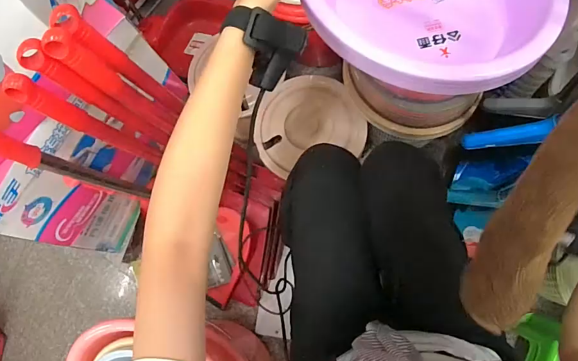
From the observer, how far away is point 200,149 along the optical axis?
1.017ft

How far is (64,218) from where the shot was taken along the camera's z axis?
0.72 m

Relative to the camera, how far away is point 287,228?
589 millimetres

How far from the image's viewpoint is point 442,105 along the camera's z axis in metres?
0.62

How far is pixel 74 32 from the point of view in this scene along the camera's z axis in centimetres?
31.0

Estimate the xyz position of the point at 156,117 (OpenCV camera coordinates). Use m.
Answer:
(-0.168, -0.075, 0.471)

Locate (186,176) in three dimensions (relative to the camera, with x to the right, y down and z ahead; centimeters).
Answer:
(-8.1, -0.1, 30.4)

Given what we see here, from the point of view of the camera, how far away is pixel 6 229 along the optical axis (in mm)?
590

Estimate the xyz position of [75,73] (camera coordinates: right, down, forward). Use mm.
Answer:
(-217, -98, 342)

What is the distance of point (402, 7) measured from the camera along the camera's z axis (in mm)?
470

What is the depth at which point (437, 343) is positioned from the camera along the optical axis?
1.537 ft

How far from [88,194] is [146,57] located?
314 millimetres

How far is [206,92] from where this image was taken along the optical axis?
31.1 centimetres
